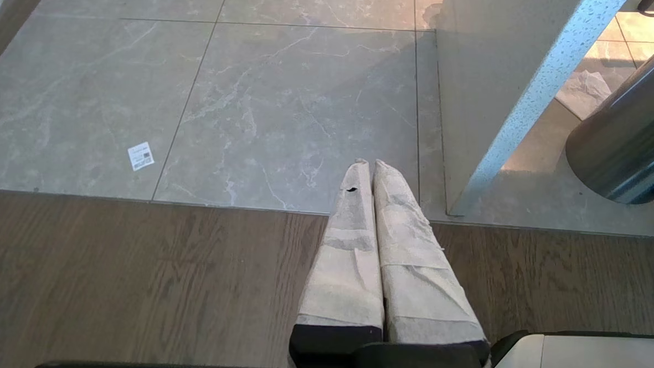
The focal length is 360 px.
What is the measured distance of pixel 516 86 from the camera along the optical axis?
474 mm

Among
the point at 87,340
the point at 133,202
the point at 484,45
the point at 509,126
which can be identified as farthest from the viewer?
the point at 133,202

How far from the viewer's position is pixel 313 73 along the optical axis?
101.6 cm

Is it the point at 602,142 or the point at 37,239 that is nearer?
the point at 602,142

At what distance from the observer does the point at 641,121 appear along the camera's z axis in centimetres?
65.7

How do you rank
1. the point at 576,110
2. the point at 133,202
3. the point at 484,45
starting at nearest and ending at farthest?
the point at 484,45
the point at 133,202
the point at 576,110

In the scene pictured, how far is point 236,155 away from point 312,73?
0.33 meters

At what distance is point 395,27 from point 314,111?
1.327ft

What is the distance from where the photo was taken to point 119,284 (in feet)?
2.46

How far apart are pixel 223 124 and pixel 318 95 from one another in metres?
0.26

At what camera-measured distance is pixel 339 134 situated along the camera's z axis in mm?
912

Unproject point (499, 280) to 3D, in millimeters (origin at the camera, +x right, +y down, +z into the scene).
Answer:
(356, 200, 725)

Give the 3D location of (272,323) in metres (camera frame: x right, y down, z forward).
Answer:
(-0.108, 0.276, 0.705)

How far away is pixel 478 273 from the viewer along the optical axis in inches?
28.86

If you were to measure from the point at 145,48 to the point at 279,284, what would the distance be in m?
0.83

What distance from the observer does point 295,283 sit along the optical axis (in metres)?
0.74

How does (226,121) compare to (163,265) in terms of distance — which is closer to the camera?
(163,265)

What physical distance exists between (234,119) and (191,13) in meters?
0.47

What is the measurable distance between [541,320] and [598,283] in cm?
15.2

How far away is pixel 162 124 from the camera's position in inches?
37.14

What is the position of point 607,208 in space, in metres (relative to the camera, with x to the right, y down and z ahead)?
(0.633, 0.056, 0.789)

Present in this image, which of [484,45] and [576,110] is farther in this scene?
[576,110]

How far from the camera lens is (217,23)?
113.2 centimetres
